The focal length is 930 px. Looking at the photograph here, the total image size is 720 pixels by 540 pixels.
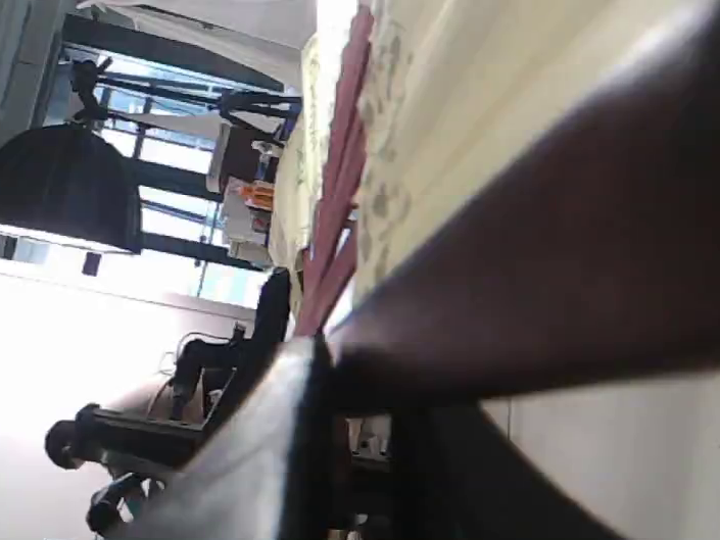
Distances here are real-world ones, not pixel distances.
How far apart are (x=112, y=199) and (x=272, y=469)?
12.098 feet

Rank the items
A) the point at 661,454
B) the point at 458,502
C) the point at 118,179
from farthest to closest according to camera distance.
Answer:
the point at 118,179 > the point at 661,454 > the point at 458,502

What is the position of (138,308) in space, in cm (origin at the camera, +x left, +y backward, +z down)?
(94.4, -395.1, 16.3)

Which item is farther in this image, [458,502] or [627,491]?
[627,491]

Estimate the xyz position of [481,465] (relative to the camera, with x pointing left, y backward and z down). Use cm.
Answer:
(-1.1, -8.4, 1.7)

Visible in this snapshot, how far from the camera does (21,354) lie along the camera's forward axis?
12.383 feet

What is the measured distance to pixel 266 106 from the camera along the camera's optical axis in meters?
2.822

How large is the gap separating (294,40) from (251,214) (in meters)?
0.959

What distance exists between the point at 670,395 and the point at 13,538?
3.483 metres

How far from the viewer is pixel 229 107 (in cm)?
271.7

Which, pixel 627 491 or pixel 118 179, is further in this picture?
pixel 118 179

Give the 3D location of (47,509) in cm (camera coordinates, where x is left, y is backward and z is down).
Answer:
(120.4, -366.8, 91.7)

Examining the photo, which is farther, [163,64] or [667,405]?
[163,64]

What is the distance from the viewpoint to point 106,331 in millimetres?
3888

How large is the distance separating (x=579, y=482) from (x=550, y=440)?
2.79 inches

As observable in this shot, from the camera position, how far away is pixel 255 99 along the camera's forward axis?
2.780 meters

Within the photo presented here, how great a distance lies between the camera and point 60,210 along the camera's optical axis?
359.8 cm

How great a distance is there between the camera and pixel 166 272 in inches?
179.27

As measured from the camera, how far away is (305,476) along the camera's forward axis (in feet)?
0.273

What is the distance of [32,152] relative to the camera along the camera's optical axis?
11.909 ft

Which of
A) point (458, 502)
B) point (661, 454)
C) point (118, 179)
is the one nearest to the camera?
point (458, 502)

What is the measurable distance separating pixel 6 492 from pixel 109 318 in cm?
75.7

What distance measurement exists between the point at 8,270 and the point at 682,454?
362.1 centimetres
